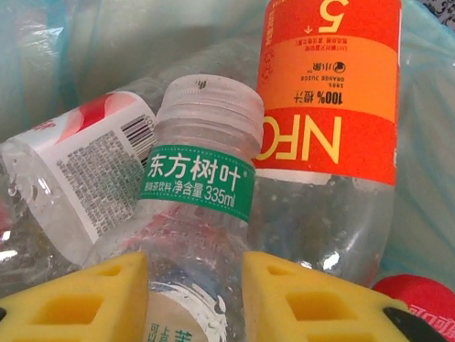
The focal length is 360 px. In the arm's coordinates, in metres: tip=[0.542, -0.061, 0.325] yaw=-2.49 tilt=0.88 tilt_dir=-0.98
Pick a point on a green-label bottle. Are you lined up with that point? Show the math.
Green-label bottle: at (194, 176)
Where the gripper would land, going straight down: (194, 271)
Error right in the picture ≈ 0.000 m
Error up in the picture ≈ 0.026 m
Picture right, in the arm's axes = (cos(yaw), sin(yaw)) = (cos(-2.49), sin(-2.49)) = (-0.795, -0.606)
Picture up, in the arm's axes = (-sin(yaw), cos(yaw)) = (0.606, -0.795)
Move = error right × picture right + error up × picture up = 0.000 × (-0.795, -0.606) + 0.026 × (0.606, -0.795) = (0.016, -0.021) m
Goal = tip + move = (0.542, -0.061) + (0.016, -0.021) = (0.558, -0.082) m
Length of the move = √(0.016² + (-0.021)²) = 0.026 m
Lined up (within 0.02 m)? 0.026 ≥ 0.02, so no
